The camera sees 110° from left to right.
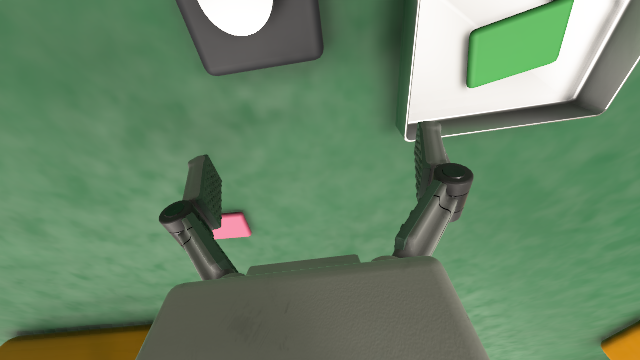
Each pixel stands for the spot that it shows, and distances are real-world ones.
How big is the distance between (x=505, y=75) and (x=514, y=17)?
0.054 metres

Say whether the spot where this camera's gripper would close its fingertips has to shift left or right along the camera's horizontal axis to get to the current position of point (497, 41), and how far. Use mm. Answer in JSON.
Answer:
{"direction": "right", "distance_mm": 183}

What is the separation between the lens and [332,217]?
0.404m

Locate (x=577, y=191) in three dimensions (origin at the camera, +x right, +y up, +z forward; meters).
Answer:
(0.431, -0.019, 0.379)

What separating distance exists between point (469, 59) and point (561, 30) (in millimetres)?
82

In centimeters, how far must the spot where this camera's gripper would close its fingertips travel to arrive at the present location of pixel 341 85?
14.4

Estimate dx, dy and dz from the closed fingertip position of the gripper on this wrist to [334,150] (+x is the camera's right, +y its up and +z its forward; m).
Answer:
(0.026, 0.023, 0.161)

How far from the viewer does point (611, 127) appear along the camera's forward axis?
0.307 m

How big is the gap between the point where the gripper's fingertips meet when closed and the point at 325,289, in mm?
111

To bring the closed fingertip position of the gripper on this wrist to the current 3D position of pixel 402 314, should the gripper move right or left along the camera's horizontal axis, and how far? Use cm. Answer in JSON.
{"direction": "right", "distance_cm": 2.3}

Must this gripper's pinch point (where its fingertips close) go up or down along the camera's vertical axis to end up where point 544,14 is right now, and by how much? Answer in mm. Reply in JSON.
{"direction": "up", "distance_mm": 137}

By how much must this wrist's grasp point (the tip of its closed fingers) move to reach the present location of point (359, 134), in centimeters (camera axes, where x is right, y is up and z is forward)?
(5.8, 4.2, 14.7)

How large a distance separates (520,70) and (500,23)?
0.194 feet

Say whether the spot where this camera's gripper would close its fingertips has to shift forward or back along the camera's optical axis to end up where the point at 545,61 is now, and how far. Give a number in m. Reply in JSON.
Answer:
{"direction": "forward", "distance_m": 0.082}

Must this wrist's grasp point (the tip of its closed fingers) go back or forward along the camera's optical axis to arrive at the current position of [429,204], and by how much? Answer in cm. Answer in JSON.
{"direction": "back", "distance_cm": 6.7}

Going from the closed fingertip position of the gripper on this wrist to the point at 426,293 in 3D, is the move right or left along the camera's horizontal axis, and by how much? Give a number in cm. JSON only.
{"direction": "right", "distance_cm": 3.0}

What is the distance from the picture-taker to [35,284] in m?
0.518

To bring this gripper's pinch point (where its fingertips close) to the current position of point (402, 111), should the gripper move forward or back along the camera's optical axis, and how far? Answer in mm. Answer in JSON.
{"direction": "forward", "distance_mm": 101}

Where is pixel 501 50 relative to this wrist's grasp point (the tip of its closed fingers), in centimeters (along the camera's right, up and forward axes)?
(19.1, 11.4, 7.4)

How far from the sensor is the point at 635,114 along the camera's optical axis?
0.971ft
